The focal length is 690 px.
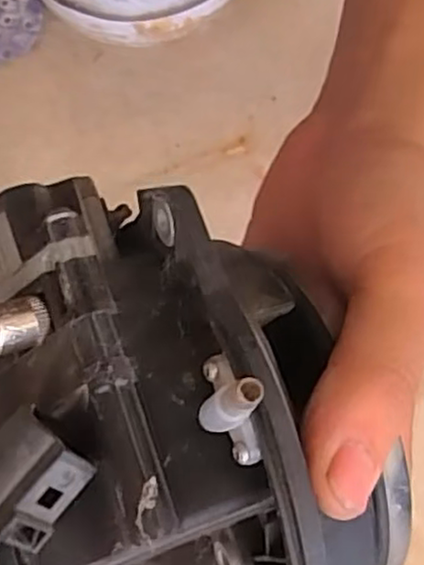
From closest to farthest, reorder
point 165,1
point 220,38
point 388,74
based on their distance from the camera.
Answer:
point 388,74
point 165,1
point 220,38

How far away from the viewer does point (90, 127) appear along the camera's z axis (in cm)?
82.4

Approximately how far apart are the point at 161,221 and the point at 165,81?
0.738 meters

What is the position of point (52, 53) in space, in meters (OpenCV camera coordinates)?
(-0.196, -0.284, 0.868)

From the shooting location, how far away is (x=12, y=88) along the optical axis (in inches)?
33.61

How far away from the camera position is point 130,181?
2.666 feet

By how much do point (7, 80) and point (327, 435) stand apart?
2.664 feet

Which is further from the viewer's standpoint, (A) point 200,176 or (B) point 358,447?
(A) point 200,176

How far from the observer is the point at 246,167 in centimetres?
81.1

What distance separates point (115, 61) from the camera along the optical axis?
2.830 feet

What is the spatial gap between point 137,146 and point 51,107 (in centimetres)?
11.6

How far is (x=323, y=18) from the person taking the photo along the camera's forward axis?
832 millimetres

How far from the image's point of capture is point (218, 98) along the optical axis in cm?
85.4

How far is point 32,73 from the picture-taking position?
861 millimetres

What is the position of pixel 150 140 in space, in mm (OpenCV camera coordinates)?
(-73, -170, 832)

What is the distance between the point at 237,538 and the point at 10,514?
0.053 metres

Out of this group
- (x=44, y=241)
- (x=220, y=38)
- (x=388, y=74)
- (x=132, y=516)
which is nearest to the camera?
(x=132, y=516)

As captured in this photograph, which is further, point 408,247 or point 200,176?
point 200,176

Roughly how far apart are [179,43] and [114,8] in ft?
0.356

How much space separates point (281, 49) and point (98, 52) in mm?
228

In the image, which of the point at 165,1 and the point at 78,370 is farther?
the point at 165,1

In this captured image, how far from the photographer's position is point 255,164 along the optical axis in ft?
2.657

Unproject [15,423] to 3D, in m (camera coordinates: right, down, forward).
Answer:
(-0.041, 0.030, 0.149)
